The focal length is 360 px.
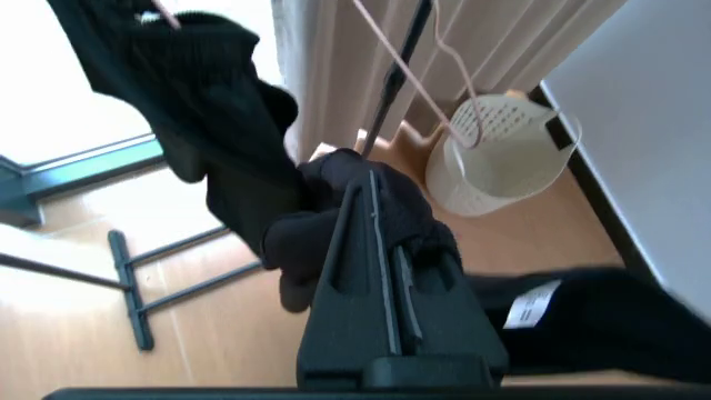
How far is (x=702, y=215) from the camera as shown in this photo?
113.7 centimetres

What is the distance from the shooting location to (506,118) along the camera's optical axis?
4.119ft

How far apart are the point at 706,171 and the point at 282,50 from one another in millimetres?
1298

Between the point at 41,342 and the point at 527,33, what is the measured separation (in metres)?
1.64

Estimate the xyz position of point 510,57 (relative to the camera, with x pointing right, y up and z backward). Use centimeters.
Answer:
(45.1, 40.8, -101.6)

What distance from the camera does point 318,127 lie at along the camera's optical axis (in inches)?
45.39

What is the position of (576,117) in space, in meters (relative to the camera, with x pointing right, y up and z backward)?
(0.928, 0.347, -1.478)

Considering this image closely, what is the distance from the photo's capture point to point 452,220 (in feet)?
4.53

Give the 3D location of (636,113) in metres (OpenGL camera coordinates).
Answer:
(0.993, 0.304, -1.244)

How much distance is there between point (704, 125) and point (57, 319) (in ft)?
6.72

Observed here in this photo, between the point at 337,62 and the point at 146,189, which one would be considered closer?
the point at 337,62

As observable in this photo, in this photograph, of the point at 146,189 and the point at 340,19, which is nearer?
the point at 340,19

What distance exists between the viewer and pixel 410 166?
1.45 metres

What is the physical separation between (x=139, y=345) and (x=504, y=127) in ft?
4.59

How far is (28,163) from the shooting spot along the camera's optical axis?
117.7 centimetres

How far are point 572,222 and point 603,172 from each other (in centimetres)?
23.3

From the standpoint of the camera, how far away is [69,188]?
1.22m

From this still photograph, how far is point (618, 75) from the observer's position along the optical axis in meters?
1.25

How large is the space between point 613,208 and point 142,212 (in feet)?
5.75

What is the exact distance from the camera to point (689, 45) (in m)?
1.04
